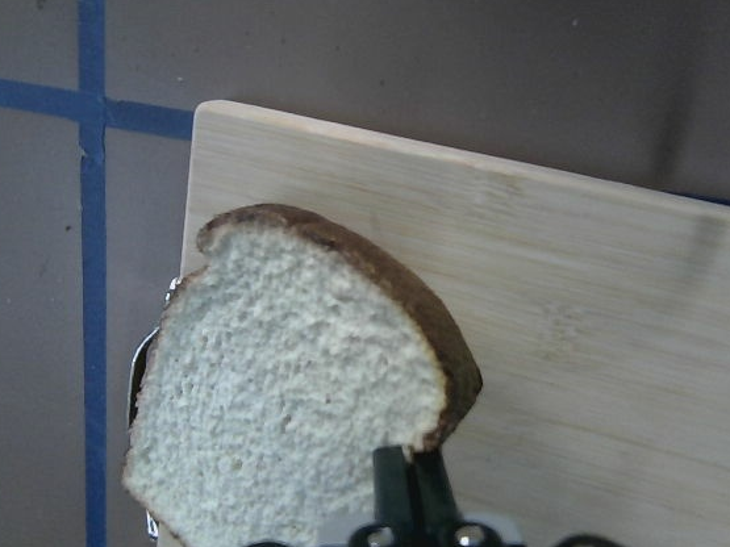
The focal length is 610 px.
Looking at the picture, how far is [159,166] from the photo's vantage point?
0.690ft

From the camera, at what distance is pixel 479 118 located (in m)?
0.181

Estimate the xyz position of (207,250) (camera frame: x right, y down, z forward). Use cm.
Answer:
(-4.9, -0.7, 18.8)

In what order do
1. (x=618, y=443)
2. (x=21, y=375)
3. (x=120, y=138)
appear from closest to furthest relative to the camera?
(x=618, y=443), (x=120, y=138), (x=21, y=375)

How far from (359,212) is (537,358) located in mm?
70

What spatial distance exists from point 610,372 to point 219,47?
15.8 cm

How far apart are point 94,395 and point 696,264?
0.224 meters

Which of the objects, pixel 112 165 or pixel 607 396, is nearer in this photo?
pixel 607 396

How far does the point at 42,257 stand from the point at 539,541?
208 mm

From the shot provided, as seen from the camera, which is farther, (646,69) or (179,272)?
(179,272)

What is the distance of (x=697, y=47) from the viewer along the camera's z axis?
0.533 feet

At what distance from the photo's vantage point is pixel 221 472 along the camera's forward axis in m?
0.202

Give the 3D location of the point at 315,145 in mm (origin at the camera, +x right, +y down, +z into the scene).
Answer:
(-15, -38, 182)

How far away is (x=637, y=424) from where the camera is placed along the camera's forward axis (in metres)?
0.187

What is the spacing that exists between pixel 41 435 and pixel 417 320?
18.8cm

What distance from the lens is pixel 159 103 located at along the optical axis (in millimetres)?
203

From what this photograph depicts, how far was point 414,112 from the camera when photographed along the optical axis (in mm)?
185

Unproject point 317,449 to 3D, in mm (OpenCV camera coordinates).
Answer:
(-14, 53, 186)

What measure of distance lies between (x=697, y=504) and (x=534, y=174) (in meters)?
0.116

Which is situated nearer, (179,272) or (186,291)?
(186,291)

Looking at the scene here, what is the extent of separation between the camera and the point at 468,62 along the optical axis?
0.177 m

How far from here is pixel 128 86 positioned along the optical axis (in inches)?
8.02

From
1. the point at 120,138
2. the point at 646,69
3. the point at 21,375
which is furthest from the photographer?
the point at 21,375
